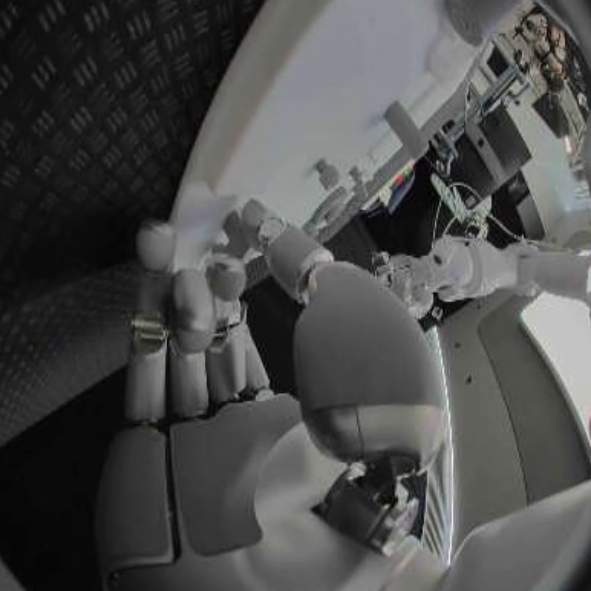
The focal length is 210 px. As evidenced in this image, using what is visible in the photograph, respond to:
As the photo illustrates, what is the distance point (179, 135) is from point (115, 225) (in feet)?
0.147

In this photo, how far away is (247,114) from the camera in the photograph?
5.6 centimetres

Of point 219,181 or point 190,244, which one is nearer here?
point 219,181

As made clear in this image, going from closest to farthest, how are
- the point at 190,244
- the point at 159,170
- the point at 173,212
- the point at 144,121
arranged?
the point at 144,121
the point at 159,170
the point at 173,212
the point at 190,244

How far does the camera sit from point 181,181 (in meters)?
0.080

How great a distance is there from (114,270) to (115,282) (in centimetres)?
1.2

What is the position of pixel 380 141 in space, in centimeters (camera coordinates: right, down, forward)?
(10.4, -14.3, 20.6)

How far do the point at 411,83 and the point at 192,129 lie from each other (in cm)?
16.2

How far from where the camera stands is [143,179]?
6.3 centimetres

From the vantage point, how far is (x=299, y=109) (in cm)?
6.6

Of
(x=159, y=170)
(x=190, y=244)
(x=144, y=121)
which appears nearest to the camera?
(x=144, y=121)

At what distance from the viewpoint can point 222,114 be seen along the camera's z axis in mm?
59

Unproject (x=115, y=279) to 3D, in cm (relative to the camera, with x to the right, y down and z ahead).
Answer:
(-10.5, -0.6, 9.1)

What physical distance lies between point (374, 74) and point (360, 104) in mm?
18

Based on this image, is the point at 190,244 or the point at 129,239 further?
the point at 190,244

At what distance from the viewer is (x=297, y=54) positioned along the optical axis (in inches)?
1.75

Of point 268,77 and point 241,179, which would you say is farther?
point 241,179

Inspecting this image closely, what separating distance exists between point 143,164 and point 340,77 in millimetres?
84

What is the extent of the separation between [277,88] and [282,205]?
0.374ft

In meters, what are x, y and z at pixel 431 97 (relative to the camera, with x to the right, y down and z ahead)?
(0.181, -0.197, 0.183)

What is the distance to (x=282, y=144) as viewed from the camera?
0.080 meters

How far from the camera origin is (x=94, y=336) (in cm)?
10.6

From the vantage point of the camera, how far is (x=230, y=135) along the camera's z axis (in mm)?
62
